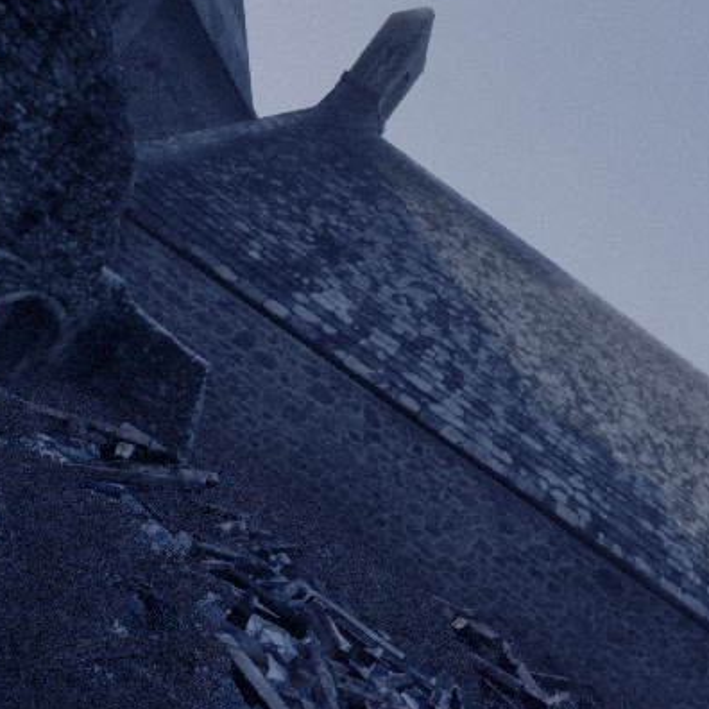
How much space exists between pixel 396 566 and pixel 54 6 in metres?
8.69

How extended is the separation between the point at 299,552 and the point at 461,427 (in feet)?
12.9

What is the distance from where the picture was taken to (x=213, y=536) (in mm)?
7219

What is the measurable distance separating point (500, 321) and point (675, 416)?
5603 mm

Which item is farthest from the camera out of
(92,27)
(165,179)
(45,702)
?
(165,179)

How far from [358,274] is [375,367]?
8.97 ft

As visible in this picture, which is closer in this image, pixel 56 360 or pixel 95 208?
pixel 95 208

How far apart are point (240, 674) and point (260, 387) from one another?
22.0 feet

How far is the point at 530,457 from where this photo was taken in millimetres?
10985

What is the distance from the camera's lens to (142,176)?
40.7ft

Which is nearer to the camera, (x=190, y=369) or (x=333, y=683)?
(x=333, y=683)

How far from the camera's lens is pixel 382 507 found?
10713mm

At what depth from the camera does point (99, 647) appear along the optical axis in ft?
13.2

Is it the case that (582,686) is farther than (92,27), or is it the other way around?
(582,686)

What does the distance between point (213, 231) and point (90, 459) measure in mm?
6035

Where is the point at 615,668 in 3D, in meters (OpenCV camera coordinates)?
(5.00, 6.04, 9.94)

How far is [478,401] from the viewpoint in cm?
1154

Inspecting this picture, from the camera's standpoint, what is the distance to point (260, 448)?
36.3 ft

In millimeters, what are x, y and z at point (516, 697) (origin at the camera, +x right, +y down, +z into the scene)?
(2243, 4743, 7310)

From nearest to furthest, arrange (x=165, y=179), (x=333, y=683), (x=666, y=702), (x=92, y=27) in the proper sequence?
(x=333, y=683), (x=92, y=27), (x=666, y=702), (x=165, y=179)

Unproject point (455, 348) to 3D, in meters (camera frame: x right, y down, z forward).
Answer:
(2.29, -0.11, 12.46)

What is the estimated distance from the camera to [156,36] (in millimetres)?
14114

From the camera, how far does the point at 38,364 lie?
26.5 ft
